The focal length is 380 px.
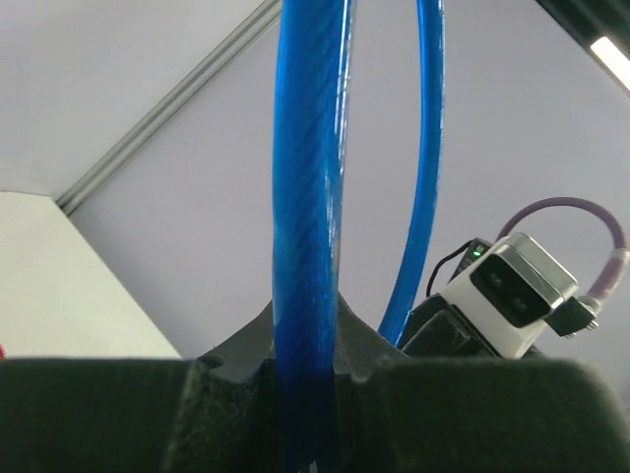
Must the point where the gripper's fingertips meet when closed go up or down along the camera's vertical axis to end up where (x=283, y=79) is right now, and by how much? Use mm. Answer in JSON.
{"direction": "up", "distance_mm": 47}

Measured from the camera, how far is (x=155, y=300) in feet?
2.61

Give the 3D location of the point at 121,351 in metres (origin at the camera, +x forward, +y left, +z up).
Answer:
(0.607, 0.314, -0.175)

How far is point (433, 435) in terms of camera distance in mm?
30

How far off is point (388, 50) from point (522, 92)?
26.3 centimetres

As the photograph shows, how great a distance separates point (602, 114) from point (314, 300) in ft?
2.76

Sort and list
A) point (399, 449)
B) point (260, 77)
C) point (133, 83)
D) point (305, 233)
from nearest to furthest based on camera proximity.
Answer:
point (399, 449), point (305, 233), point (133, 83), point (260, 77)

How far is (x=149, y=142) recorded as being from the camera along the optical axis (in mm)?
793

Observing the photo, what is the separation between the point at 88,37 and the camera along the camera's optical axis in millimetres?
536

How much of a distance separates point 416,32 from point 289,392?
31.92 inches

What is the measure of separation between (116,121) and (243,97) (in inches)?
9.75

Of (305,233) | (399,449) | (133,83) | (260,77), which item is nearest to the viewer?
(399,449)

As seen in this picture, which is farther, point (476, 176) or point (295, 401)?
point (476, 176)

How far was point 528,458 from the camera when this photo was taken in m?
0.03

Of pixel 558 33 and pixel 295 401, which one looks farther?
pixel 558 33

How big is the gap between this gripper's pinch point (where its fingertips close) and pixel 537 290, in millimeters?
124

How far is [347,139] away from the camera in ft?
2.46

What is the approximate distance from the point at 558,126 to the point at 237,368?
0.81 metres

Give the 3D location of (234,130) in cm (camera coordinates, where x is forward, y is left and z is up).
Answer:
(77.4, 16.8, 22.5)

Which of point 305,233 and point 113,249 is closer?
point 305,233

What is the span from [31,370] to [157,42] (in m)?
0.73

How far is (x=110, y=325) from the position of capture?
632 millimetres

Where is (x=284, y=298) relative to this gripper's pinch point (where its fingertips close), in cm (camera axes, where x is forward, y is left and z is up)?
(-7.7, 0.2, 0.8)

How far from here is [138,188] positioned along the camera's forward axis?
0.80 metres

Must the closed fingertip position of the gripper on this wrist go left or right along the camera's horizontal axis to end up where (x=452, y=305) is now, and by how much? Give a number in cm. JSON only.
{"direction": "right", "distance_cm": 8.5}

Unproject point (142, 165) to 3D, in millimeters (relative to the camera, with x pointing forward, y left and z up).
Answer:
(795, 367, 160)

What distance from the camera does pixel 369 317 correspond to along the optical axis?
2.469 ft
